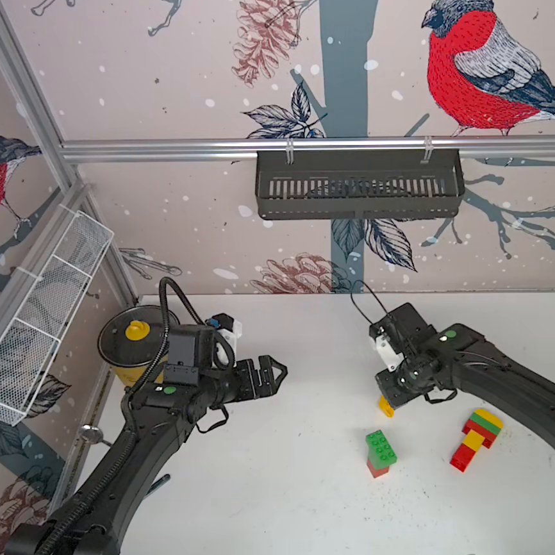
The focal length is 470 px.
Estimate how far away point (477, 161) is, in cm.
100.3
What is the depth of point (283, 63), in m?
0.856
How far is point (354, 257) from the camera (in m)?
1.201
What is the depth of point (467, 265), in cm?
120.8
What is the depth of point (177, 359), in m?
0.649
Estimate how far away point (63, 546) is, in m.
0.438
